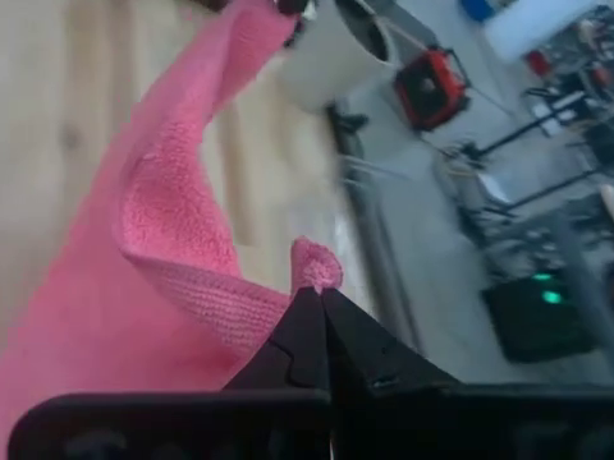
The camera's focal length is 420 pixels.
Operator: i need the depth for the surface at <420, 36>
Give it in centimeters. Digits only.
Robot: 360.1
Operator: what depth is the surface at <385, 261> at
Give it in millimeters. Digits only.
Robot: 622
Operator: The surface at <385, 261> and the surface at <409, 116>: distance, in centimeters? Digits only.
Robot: 260.3
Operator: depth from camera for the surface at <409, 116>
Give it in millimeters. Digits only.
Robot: 3007
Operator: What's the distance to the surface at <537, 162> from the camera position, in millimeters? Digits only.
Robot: 3317
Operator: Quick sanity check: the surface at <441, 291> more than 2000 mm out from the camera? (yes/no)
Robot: yes
